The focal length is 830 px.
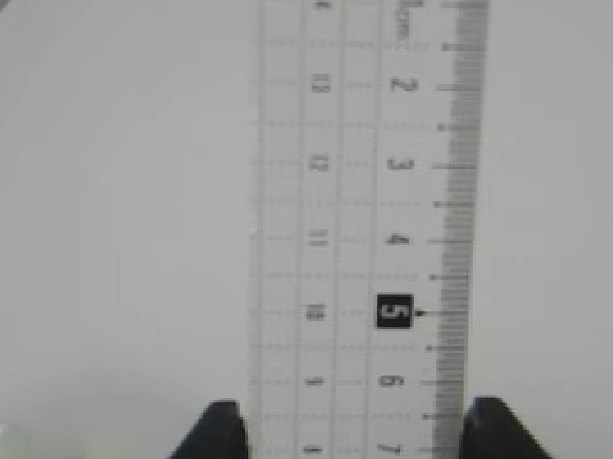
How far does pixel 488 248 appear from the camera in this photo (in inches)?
16.52

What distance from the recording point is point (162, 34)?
0.751m

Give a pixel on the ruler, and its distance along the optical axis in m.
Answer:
(365, 215), 0.113 m

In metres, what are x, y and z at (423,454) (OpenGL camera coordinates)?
(0.017, -0.034, -0.122)

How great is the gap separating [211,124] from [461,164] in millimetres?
510

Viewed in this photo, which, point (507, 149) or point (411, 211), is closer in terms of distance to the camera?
point (411, 211)

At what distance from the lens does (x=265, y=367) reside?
11.9 cm

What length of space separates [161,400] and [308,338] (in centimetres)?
33.2

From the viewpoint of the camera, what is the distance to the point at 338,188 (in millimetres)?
113

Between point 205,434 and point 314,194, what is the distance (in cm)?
3.5

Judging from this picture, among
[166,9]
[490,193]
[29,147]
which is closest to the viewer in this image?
[490,193]

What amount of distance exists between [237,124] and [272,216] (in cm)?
48.9

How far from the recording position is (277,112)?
0.114 metres

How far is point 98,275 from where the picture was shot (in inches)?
20.89

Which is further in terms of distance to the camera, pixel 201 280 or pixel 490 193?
pixel 201 280

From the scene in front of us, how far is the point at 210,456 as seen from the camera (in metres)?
0.098

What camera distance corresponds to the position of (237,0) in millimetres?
744

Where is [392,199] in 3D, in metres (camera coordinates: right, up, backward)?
(0.012, 0.004, -0.113)
